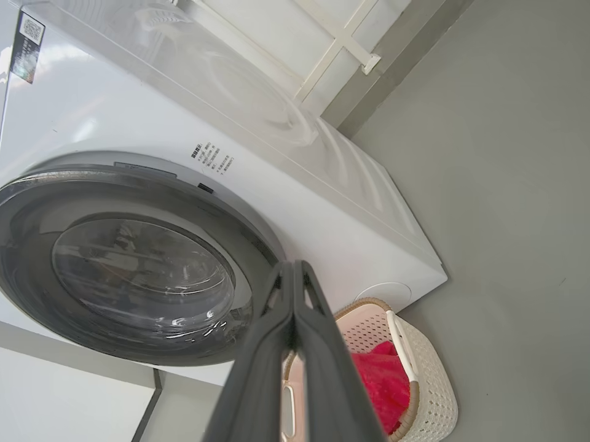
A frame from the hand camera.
> Find the distance between the dark QR sticker at pixel (x=30, y=45) and the camera. Tell me briefly.
Maybe 10.8 in.
> What distance is the surface at (x=386, y=54) from the camera at? Tell me briefly.
Depth: 40.8 in.
> distance from the surface at (x=585, y=171) to the dark QR sticker at pixel (x=30, y=45)? Answer in a sentence.
The distance is about 27.8 in.
